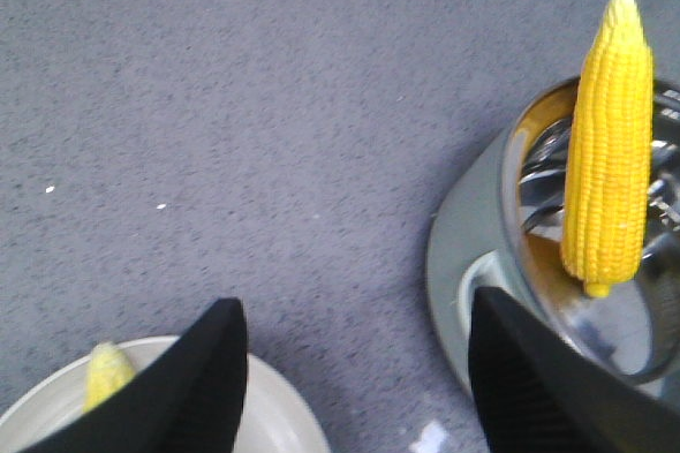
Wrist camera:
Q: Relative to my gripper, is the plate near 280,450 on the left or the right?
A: Left.
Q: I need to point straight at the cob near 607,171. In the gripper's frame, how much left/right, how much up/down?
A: Right: 150 millimetres / down: 44 millimetres.
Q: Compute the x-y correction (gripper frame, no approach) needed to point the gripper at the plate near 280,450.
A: Left: 43 millimetres / down: 195 millimetres.
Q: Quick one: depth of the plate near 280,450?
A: 335 millimetres.
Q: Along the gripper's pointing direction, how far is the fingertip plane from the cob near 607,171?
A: 212 millimetres.
